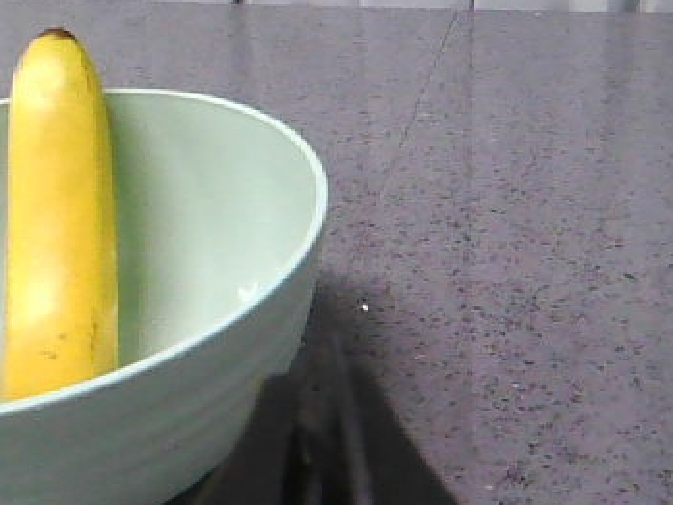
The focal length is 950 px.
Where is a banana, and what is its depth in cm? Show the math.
Location: (60, 320)
Edges: (8, 214), (114, 214)
Size in the image = 114 - 8 = 106 px
Actual size ≈ 3.8 cm
Depth = focal length · actual size / size in the image = 950 · 3.8 / 106 = 34.1 cm
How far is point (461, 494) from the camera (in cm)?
31.5
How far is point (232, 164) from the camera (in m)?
0.375
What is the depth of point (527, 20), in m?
0.713
